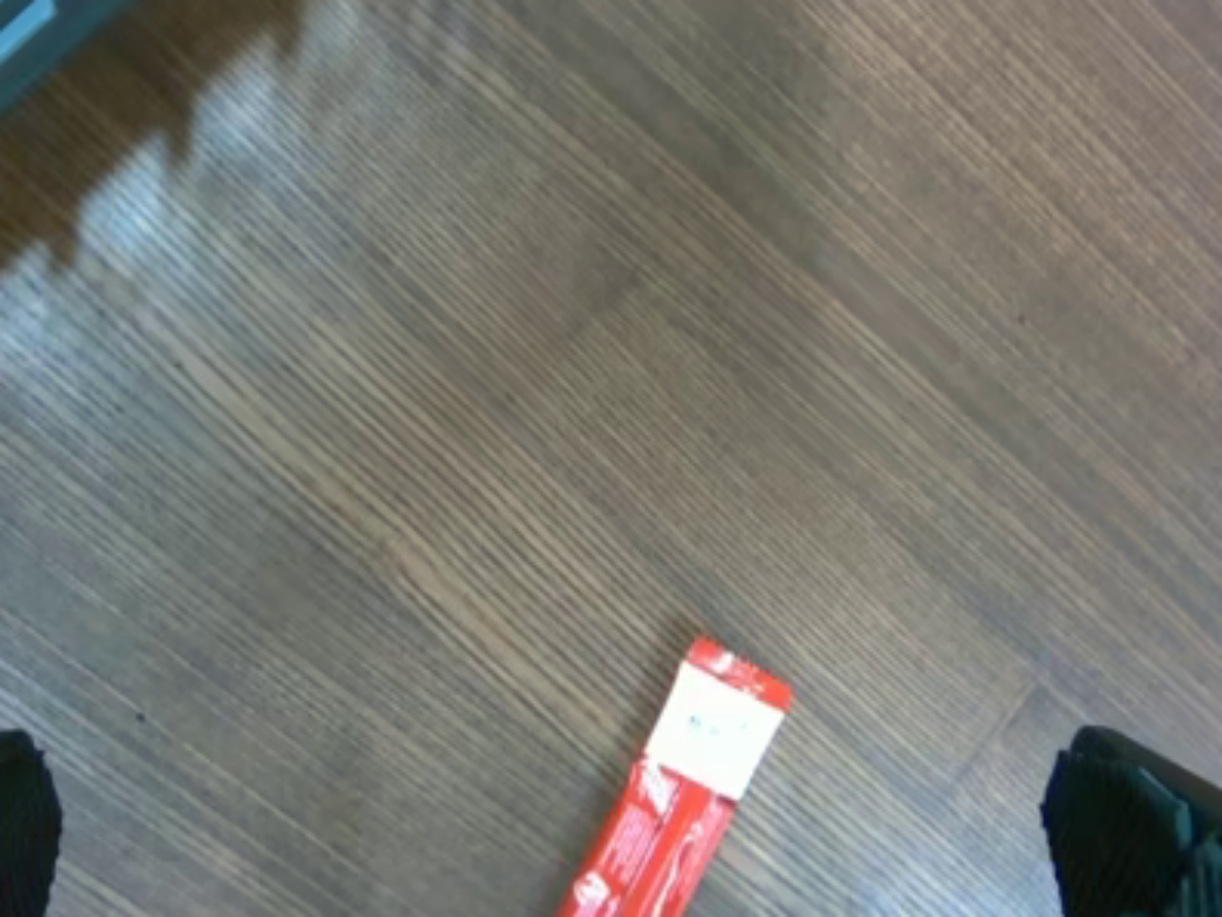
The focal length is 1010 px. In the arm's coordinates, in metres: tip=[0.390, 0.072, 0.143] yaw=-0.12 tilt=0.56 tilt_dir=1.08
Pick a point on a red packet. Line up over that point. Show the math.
Red packet: at (723, 711)
Where the gripper would land: (413, 605)
Offset right in the picture ~ 0.078 m
Offset up in the picture ~ -0.027 m
Picture right, in the arm's axes = (cos(yaw), sin(yaw)) = (cos(-0.12), sin(-0.12)) = (0.993, -0.120)
Picture up, in the arm's axes = (-sin(yaw), cos(yaw)) = (0.120, 0.993)
Move = offset right * picture right + offset up * picture up = 0.078 * (0.993, -0.120) + (-0.027) * (0.120, 0.993) = (0.074, -0.036) m
Target = tip + move = (0.390, 0.072) + (0.074, -0.036) = (0.464, 0.036) m
Distance to move = sqrt(0.074**2 + (-0.036)**2) = 0.082 m
Lined up to begin with (within 0.02 m)? 0.082 >= 0.02, so no
